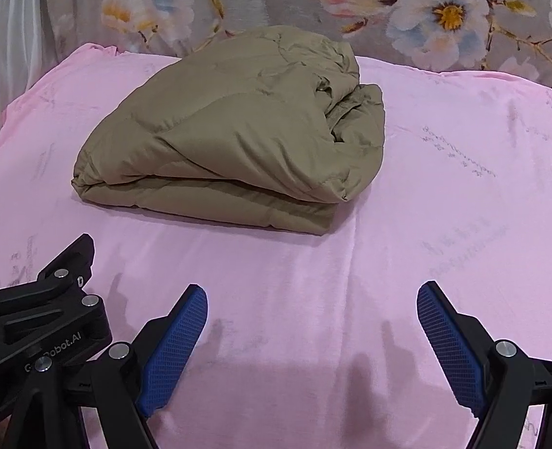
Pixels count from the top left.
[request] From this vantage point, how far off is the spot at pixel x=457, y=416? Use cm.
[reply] 11.1 cm
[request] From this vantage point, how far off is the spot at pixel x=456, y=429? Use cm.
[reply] 10.5 cm
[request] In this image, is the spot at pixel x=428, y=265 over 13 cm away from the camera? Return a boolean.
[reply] true
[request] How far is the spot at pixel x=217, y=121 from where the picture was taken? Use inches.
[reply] 7.2 in
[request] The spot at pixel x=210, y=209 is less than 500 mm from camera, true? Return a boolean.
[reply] true
